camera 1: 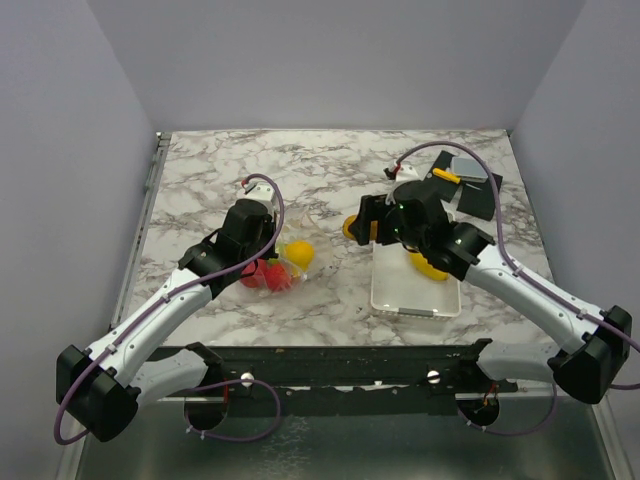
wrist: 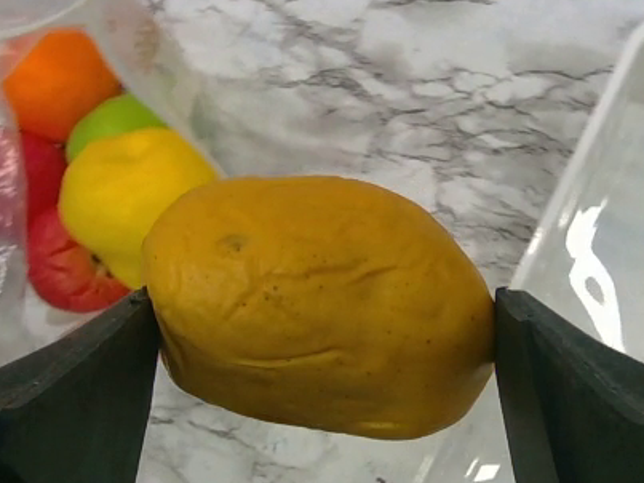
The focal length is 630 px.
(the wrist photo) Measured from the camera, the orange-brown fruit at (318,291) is 127mm away.
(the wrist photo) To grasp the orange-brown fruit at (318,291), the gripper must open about 74mm.
